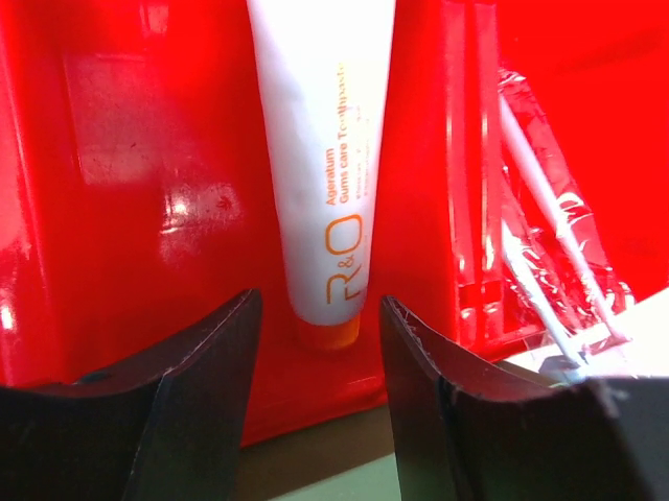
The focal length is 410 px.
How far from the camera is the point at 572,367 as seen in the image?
19.4 cm

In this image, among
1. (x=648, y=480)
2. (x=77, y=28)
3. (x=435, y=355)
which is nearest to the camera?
(x=648, y=480)

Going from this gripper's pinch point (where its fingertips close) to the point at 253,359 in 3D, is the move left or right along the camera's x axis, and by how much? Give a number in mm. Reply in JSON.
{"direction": "left", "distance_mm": 22}

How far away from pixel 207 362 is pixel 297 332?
0.275 feet

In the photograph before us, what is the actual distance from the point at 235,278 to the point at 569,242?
15.6 cm

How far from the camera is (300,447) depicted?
14.5 centimetres

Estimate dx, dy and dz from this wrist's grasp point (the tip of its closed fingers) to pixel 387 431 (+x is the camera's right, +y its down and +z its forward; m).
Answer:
(0.026, 0.050, 0.006)

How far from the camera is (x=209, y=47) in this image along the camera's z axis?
15.5cm

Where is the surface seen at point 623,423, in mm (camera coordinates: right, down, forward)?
(22, 13, 31)

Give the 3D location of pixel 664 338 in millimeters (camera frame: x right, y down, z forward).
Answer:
(248, 63, 304)

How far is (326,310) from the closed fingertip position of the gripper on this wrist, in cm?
0.5

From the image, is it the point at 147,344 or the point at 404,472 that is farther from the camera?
the point at 147,344

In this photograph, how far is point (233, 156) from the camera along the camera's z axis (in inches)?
6.37

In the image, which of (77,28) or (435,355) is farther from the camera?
(77,28)

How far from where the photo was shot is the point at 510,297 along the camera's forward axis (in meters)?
0.191

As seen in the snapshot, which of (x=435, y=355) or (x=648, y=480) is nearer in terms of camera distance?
(x=648, y=480)

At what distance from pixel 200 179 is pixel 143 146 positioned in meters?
0.022

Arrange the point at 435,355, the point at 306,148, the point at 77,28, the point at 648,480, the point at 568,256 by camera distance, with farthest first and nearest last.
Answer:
the point at 568,256 > the point at 77,28 > the point at 306,148 > the point at 435,355 > the point at 648,480

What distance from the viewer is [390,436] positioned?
0.504 ft

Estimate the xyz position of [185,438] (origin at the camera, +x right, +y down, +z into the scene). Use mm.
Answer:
(-28, 35, 78)

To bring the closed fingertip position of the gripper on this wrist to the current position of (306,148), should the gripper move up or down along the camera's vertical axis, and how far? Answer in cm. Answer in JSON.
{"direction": "up", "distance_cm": 4.5}

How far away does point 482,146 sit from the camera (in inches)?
4.64

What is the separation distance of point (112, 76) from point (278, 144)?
2.90 inches

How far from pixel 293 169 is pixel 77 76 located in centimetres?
8.4

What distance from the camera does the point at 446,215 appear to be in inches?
4.85

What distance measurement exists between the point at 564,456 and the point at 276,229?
14.5 centimetres

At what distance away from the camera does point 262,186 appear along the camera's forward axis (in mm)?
167
